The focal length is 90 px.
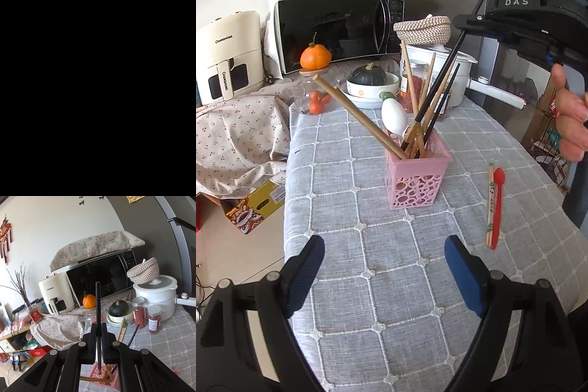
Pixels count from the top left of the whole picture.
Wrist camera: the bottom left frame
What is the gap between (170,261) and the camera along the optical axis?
0.426 metres

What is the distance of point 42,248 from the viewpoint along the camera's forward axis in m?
0.717

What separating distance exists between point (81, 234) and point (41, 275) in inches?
21.81

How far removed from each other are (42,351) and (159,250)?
141.3cm

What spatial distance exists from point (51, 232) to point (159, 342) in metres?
1.152

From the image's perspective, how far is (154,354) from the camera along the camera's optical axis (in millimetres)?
238

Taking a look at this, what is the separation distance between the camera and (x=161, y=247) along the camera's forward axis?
1.482 feet

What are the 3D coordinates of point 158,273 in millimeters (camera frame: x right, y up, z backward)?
(280, 101, -359)

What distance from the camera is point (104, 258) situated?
527 mm

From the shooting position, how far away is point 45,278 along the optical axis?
1.987 ft

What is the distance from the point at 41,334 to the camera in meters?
0.579

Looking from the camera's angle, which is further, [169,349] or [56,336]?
[56,336]

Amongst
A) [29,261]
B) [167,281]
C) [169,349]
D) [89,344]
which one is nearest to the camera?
[89,344]

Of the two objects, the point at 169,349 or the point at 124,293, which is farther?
the point at 124,293

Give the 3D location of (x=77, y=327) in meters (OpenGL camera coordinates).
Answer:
(-0.142, -0.230, -0.611)

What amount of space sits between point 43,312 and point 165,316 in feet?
2.805

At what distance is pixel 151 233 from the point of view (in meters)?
0.463
